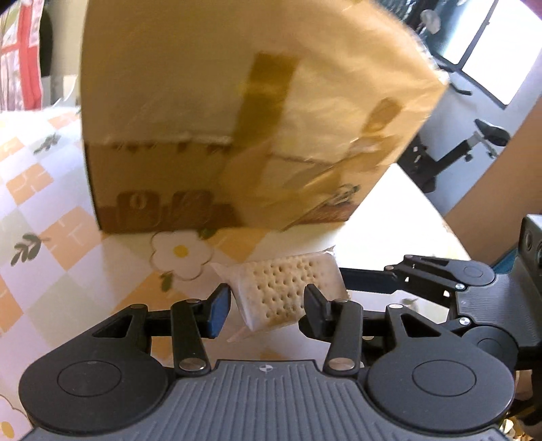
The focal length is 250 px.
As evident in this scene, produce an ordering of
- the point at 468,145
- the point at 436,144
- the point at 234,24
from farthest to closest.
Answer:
the point at 436,144, the point at 468,145, the point at 234,24

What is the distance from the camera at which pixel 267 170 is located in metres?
0.19

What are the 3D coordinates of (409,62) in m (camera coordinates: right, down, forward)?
(0.105, -0.125, 0.136)

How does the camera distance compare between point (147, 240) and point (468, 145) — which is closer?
point (147, 240)

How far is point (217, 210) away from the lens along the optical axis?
21.0 centimetres

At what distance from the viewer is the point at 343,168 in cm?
21.5

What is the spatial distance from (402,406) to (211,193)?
0.18m

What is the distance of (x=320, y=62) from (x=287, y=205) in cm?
13.6

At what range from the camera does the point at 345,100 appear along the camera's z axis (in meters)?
0.15

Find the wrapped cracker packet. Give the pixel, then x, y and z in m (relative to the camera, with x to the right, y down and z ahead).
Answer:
(283, 288), at (0.011, 0.037, 0.163)

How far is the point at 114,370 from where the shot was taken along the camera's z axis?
50mm

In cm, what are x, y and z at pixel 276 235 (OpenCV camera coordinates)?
(1.0, 0.4, 25.5)

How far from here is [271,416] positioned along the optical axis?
4.2 cm

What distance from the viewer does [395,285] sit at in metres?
0.19

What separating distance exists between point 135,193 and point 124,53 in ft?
0.33

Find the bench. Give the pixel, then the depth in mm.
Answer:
(61, 217), 177 mm

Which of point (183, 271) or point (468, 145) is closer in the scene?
point (183, 271)

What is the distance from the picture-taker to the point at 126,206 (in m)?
0.17

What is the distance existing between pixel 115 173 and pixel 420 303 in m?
0.34
